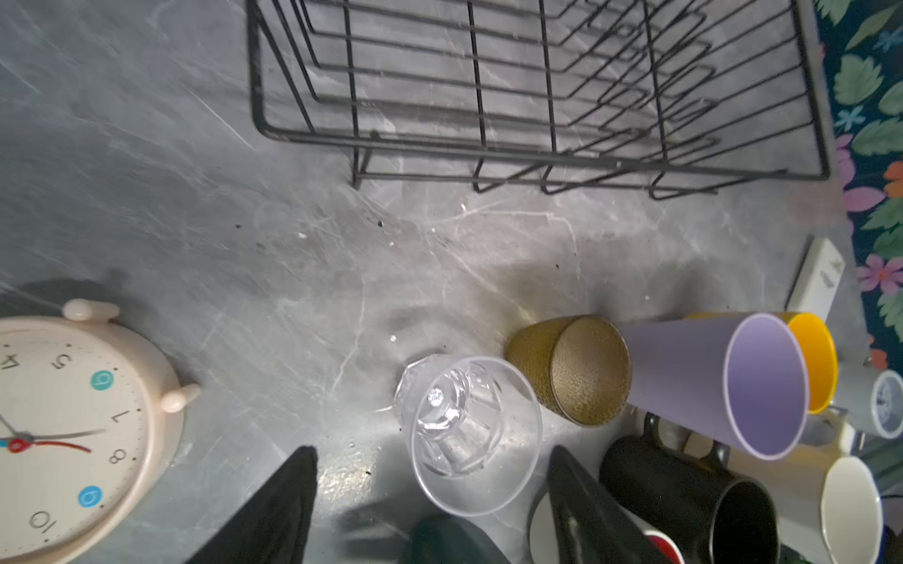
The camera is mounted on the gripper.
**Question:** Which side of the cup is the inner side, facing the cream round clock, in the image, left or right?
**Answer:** left

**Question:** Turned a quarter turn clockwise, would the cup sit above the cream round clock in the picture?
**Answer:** no

